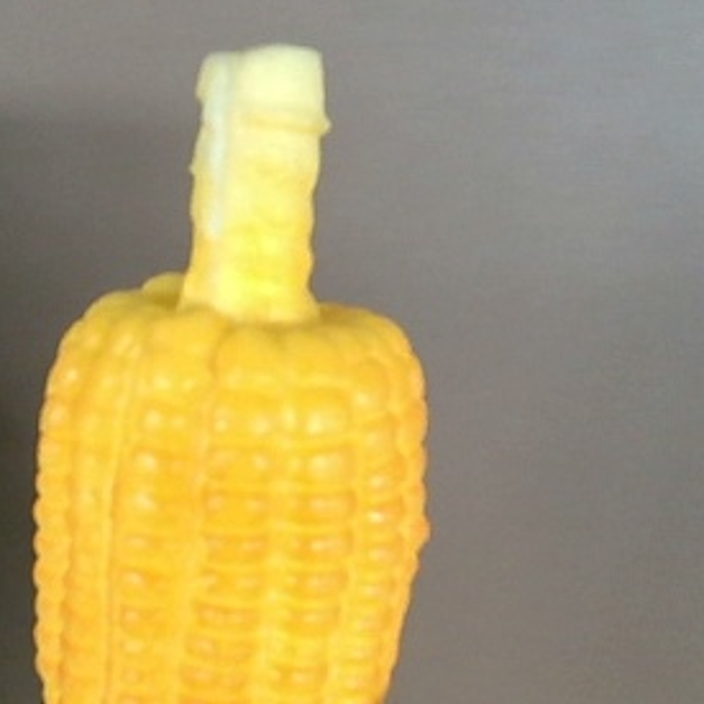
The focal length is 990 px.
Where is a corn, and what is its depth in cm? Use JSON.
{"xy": [234, 528], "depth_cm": 10.7}
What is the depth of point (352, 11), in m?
0.32
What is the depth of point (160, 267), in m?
0.34
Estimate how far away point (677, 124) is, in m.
0.32
